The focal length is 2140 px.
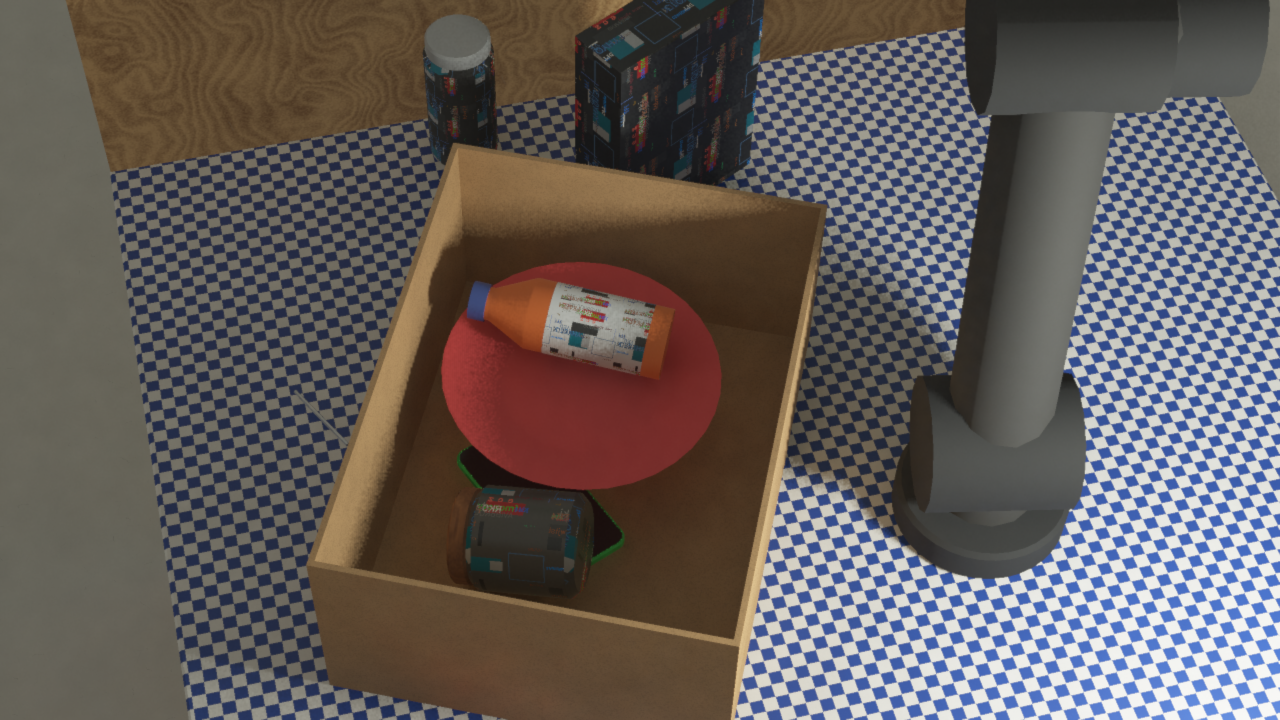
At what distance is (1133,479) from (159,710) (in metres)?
1.299

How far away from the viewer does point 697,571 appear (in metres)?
1.655

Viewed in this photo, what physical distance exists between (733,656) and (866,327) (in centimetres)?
45.2

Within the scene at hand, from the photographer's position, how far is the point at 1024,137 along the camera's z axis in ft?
4.572

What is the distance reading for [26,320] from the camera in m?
2.875

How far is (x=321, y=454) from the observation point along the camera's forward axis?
171.7 centimetres

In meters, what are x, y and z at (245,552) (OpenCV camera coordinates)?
(-0.306, 0.150, 1.660)

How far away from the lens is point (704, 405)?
1.650m

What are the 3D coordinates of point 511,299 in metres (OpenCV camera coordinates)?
(-0.099, -0.047, 1.649)

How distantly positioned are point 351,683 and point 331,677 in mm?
15

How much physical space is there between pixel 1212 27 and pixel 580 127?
57.2 centimetres

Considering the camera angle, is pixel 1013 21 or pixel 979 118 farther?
pixel 979 118

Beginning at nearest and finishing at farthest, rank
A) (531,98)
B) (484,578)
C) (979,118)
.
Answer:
1. (484,578)
2. (979,118)
3. (531,98)

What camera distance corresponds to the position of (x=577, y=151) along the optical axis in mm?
1805

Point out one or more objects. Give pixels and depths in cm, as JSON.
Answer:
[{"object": "bottle", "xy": [578, 324], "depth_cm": 163.8}, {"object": "jar", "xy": [459, 85], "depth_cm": 181.3}]

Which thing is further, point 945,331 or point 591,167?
point 945,331

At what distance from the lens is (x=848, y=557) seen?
5.477 feet

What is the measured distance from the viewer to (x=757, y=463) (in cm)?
171.7
